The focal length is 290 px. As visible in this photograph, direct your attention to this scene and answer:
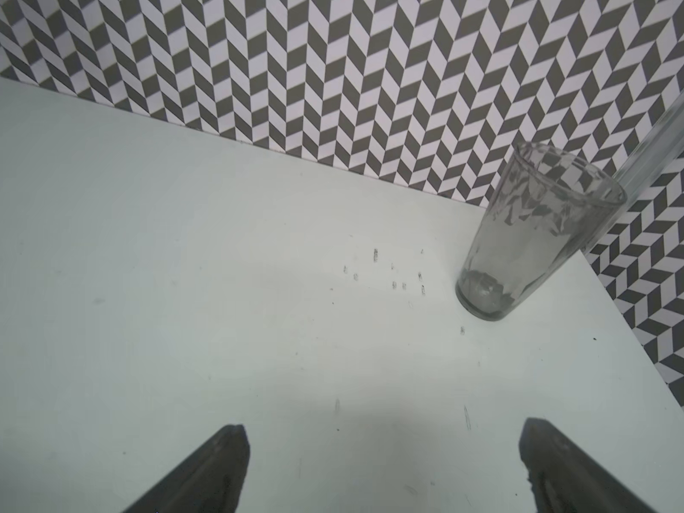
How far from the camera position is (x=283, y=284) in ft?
0.873

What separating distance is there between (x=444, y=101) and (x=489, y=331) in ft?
0.912

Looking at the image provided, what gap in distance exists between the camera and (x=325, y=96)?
0.395m

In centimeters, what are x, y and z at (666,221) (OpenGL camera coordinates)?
(41.0, 4.3, -32.4)

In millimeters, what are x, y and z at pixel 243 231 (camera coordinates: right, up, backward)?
(-99, 23, -309)

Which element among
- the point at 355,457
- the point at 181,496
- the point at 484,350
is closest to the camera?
the point at 181,496

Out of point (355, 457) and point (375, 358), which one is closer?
point (355, 457)

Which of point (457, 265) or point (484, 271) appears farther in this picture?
point (457, 265)

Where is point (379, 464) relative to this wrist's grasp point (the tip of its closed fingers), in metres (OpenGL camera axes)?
(0.015, -0.070, -0.084)

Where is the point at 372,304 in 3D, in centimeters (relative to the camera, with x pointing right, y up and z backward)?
(3.1, -4.3, -26.8)

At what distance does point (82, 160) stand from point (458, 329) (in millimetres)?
436

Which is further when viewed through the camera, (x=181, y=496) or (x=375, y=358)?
(x=375, y=358)

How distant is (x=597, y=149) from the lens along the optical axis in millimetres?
364

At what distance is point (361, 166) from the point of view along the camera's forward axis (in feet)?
1.450

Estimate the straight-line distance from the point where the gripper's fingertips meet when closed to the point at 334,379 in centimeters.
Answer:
12.3

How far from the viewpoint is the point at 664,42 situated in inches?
11.48

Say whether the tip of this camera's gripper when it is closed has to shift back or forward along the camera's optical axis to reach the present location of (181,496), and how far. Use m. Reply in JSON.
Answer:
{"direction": "back", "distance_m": 0.027}

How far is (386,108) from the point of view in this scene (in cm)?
38.9

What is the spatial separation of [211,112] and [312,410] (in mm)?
411

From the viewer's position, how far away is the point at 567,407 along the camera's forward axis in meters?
0.224

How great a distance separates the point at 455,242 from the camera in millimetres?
368

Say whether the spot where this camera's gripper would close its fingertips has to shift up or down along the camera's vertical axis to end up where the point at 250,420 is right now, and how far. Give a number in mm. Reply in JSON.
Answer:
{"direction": "down", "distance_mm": 44}

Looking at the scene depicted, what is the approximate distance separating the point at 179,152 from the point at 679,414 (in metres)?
0.621

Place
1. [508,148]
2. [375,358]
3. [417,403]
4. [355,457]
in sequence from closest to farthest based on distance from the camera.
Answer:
[355,457] → [417,403] → [375,358] → [508,148]

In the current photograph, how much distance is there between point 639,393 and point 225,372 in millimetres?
377

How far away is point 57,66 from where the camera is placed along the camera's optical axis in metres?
0.438

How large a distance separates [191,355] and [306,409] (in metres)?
0.088
